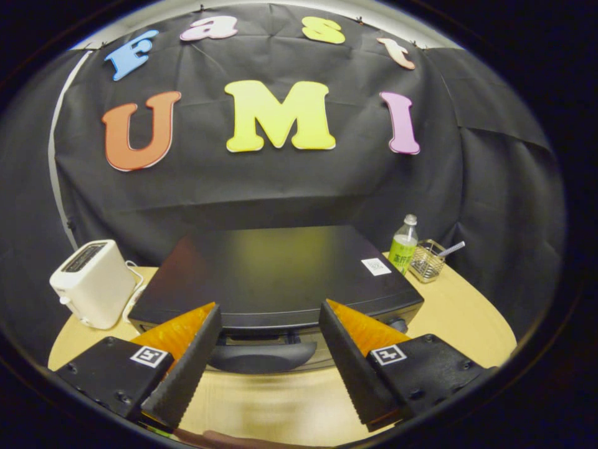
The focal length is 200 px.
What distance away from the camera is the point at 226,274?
0.22 meters

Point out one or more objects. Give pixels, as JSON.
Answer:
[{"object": "wooden table", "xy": [465, 324]}]

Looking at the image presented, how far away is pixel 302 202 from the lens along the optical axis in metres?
0.66

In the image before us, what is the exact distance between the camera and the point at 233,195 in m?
0.60

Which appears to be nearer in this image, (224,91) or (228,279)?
(228,279)

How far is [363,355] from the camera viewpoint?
70 millimetres

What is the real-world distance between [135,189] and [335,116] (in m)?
0.75

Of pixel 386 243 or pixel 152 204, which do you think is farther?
pixel 386 243

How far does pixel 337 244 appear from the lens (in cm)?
30.6

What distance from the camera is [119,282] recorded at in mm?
304

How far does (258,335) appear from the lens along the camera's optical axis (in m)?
0.15

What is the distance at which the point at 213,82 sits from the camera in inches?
18.80

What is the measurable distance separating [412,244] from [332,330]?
0.38 meters

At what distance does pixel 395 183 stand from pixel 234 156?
0.60m

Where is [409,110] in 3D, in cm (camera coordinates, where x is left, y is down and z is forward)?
(-49.6, -54.7, 61.2)

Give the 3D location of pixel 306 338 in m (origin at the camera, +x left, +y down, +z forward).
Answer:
(-0.011, 0.125, 0.164)

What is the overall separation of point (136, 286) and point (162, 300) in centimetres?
34.4

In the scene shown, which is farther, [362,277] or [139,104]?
[139,104]
